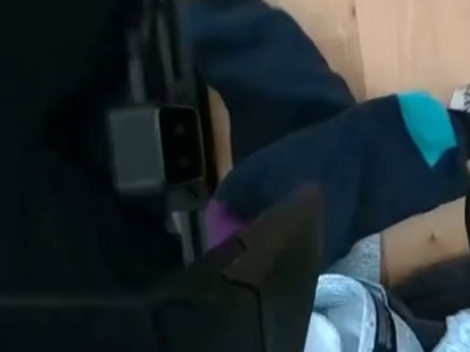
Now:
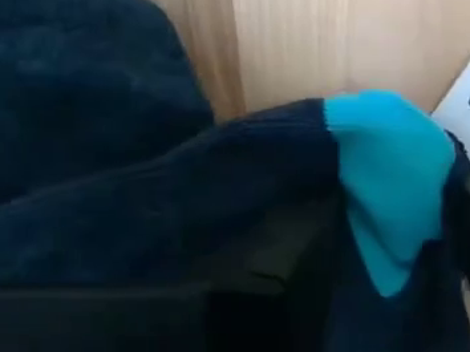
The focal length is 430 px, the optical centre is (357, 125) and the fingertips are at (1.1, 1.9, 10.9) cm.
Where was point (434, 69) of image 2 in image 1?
[441, 88]
